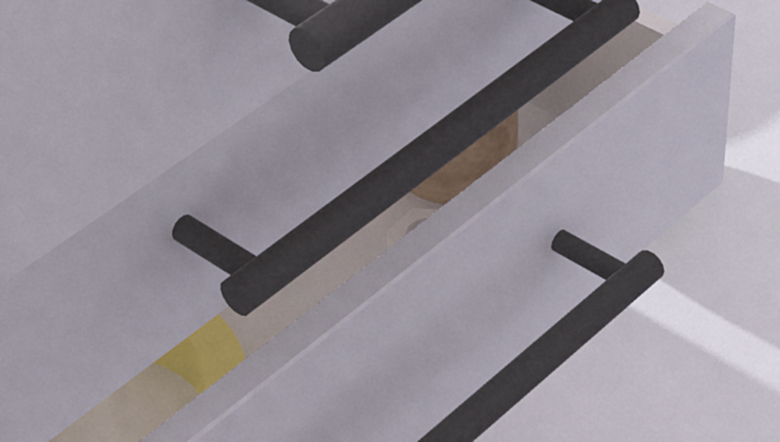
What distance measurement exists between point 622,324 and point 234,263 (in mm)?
362

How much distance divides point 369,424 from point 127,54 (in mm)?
222

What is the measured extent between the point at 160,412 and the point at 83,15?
0.272 meters

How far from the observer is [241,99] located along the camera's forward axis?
507mm

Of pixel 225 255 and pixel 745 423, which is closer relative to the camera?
pixel 225 255

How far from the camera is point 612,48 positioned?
30.14 inches

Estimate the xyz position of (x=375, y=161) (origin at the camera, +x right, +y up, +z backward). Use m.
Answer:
(-0.004, 0.017, -0.626)

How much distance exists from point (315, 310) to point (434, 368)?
0.064m

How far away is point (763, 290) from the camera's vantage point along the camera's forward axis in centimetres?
90.0

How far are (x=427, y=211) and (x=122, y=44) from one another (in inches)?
11.60

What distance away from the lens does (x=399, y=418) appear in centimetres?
67.4

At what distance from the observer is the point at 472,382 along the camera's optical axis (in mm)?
700

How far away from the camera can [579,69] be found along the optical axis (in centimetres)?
78.4

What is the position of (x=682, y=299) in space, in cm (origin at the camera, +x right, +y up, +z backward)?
(12.2, -3.3, -89.8)

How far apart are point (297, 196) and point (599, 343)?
30.4cm

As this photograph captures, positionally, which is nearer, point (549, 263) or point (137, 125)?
point (137, 125)

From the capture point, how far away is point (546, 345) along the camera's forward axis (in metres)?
0.659

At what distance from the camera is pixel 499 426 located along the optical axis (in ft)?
2.785

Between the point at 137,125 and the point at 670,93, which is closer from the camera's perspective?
the point at 137,125

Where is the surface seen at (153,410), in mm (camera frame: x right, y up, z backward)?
(-78, -62, -704)

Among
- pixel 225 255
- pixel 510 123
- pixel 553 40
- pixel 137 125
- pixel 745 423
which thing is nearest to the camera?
pixel 137 125

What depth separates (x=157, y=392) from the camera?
71.0 cm

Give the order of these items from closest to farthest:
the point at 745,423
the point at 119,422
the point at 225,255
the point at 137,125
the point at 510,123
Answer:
1. the point at 137,125
2. the point at 225,255
3. the point at 119,422
4. the point at 510,123
5. the point at 745,423
